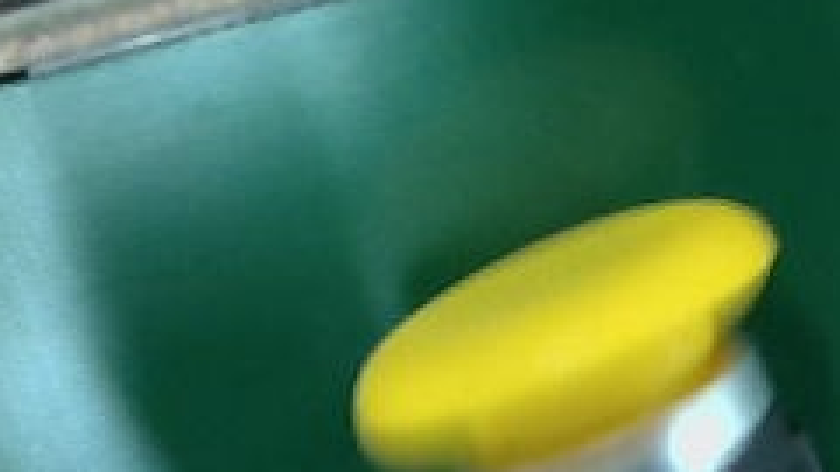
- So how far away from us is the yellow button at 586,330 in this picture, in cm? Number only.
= 14.1
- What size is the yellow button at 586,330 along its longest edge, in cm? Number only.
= 4.2
